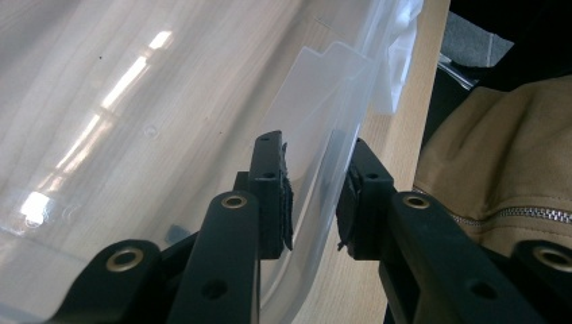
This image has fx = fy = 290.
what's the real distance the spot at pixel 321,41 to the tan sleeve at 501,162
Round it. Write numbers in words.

Nineteen centimetres.

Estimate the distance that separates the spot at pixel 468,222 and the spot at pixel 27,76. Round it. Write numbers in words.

Thirty-two centimetres.

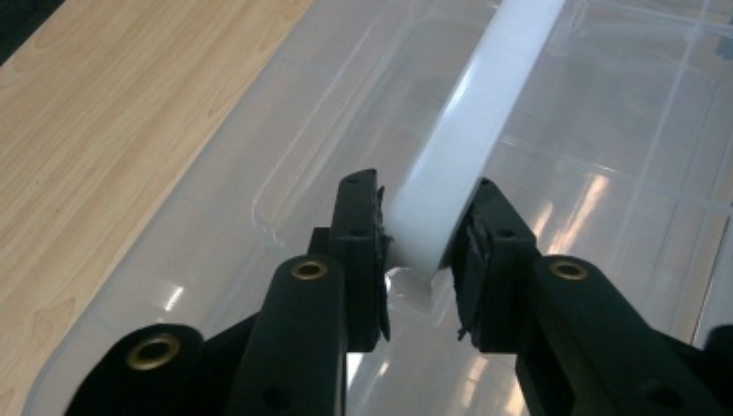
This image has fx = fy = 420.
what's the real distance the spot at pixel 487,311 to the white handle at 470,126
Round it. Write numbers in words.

Four centimetres.

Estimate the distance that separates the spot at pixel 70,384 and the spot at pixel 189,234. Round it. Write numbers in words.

Thirteen centimetres.

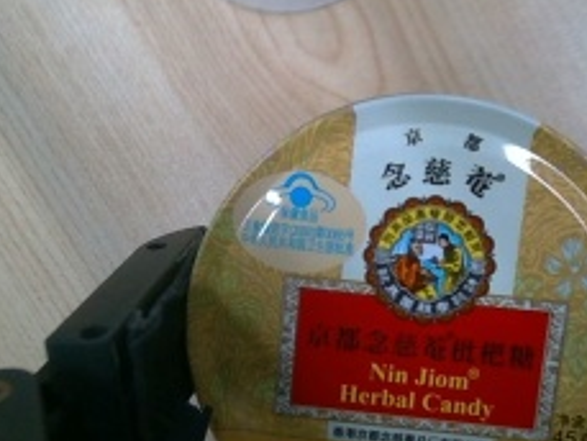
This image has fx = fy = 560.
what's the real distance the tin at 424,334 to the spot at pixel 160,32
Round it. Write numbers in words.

Nine centimetres.

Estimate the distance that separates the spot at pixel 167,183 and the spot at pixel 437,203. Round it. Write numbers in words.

Eight centimetres.

